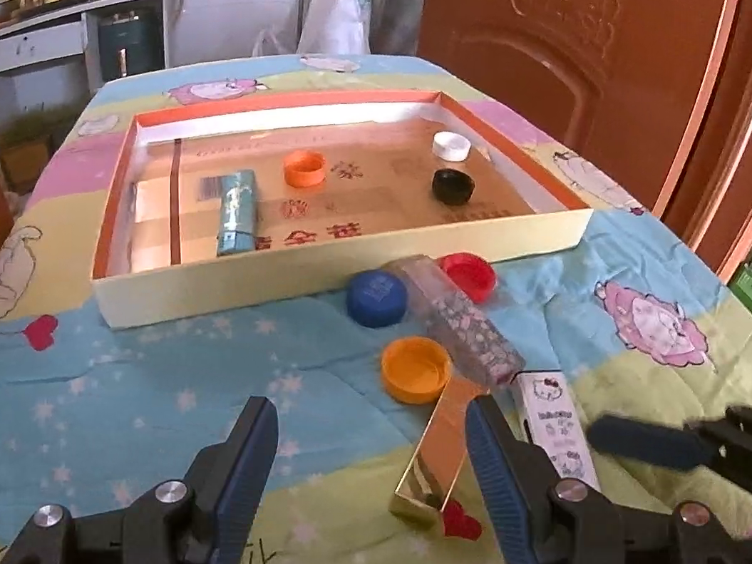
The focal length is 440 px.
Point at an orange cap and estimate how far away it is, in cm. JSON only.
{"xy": [415, 368], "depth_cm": 18.9}
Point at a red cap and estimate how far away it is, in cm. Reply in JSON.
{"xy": [469, 275], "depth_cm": 23.7}
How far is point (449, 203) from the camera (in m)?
0.30
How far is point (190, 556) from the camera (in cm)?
6.3
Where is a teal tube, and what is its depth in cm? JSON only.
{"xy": [235, 212], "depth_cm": 24.7}
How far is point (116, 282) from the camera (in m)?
0.17
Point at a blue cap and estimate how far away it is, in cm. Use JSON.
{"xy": [376, 299], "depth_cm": 21.1}
